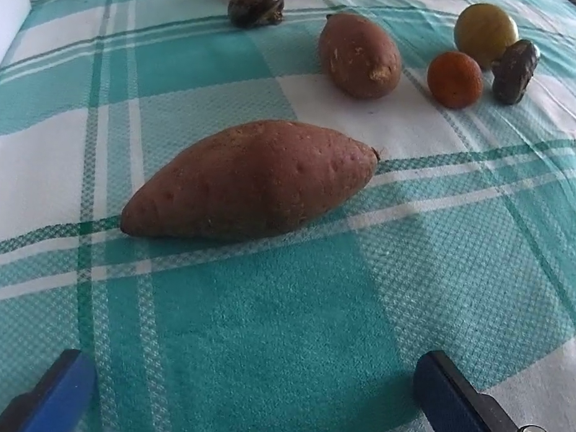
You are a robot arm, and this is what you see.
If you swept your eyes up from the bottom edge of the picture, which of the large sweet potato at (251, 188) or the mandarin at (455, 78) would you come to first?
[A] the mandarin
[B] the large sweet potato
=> [B]
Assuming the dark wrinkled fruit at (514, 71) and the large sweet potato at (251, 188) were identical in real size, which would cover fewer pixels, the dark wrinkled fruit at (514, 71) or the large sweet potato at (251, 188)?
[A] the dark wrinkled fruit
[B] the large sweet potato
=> [A]
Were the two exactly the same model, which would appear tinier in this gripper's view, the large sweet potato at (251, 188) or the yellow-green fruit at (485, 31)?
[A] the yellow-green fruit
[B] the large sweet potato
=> [A]
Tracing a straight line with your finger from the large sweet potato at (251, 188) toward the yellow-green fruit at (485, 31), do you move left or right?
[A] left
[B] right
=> [B]
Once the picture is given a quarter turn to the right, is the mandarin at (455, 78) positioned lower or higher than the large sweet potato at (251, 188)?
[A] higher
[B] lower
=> [B]
